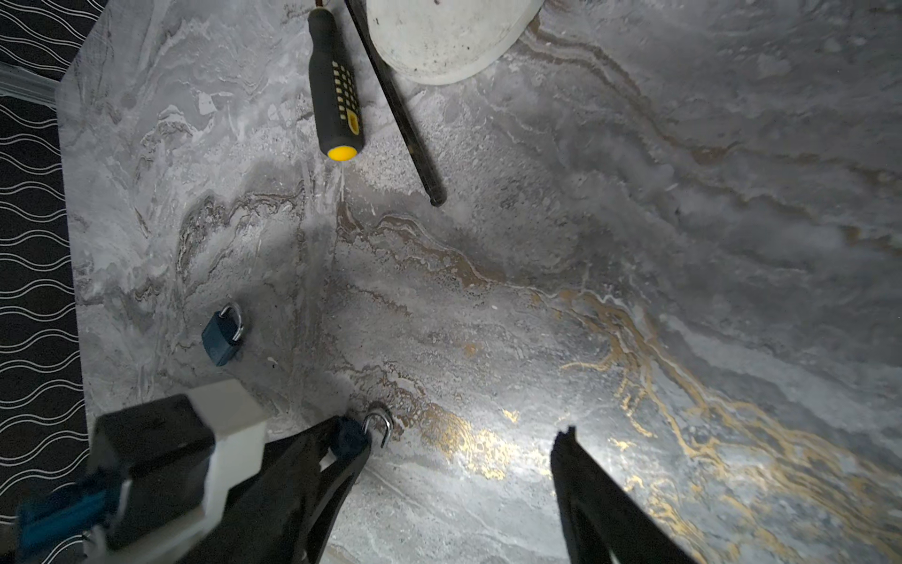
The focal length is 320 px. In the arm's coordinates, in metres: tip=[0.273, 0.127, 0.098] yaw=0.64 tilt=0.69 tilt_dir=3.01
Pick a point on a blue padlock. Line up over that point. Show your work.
Blue padlock: pixel (223, 332)
Spot straight below the gripper: (514, 372)
Error right in the image ≈ -0.261 m
Error up in the image ≈ 0.001 m
Image right, in the arm's axes = (cos(yaw), sin(yaw)) = (cos(0.64), sin(0.64)) = (0.802, 0.597)
Image up, in the arm's axes = (-sin(yaw), cos(yaw)) = (-0.597, 0.802)
Move = error right × image right + error up × image up = -0.261 × (0.802, 0.597) + 0.001 × (-0.597, 0.802) = (-0.210, -0.155) m
New position = tip + move = (0.273, 0.127) + (-0.210, -0.155) = (0.063, -0.028) m
Length of the move = √((-0.210)² + (-0.155)²) = 0.261 m
Lined up to begin with (within 0.02 m)? 0.261 ≥ 0.02, so no
